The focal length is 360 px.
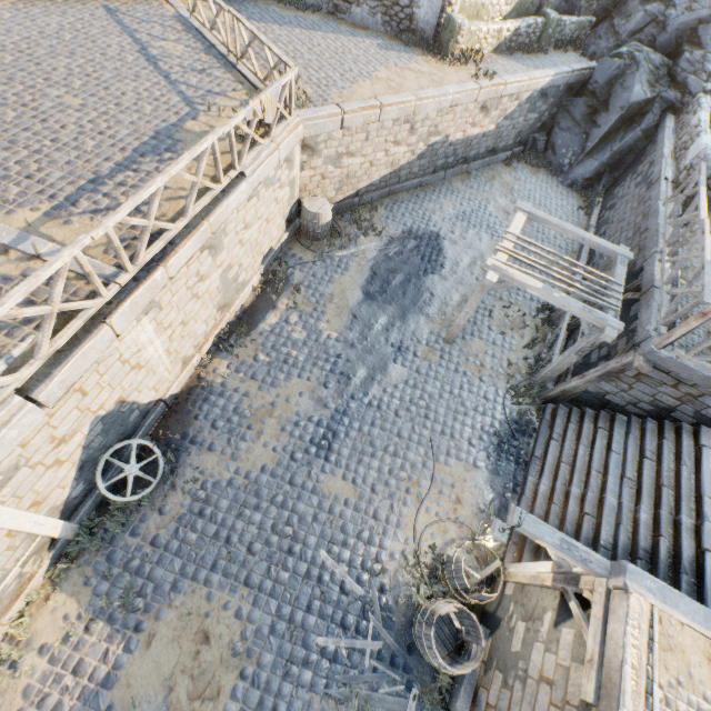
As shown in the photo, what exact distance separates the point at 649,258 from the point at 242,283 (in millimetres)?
10823

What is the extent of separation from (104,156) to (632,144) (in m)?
19.5

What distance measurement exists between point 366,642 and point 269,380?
5867 millimetres

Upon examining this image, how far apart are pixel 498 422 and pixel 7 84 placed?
14843 mm

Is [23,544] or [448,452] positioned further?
[448,452]

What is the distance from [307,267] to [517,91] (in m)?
11.2

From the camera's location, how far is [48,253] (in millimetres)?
6102

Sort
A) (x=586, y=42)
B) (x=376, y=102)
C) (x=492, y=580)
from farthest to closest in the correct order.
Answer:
(x=586, y=42), (x=376, y=102), (x=492, y=580)

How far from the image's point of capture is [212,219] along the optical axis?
7.29 metres

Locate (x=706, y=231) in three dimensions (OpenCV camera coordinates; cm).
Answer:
(755, -267, 766)

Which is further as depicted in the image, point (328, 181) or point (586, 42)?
point (586, 42)

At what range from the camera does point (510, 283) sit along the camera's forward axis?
825 centimetres

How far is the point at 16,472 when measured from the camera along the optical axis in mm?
5125

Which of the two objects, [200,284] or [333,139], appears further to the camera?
[333,139]

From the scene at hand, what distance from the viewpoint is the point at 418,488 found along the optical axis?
829 cm

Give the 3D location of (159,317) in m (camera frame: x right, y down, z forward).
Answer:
(-3.85, -0.75, 6.98)

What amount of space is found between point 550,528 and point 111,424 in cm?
781

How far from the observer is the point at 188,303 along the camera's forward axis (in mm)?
7773

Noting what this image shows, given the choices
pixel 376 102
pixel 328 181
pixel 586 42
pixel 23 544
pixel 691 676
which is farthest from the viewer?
pixel 586 42

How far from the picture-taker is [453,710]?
19.9 feet

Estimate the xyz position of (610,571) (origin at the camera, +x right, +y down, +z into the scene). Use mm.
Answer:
(3650, 3094, 5090)

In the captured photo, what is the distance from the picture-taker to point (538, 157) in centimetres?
1725

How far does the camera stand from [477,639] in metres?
6.23
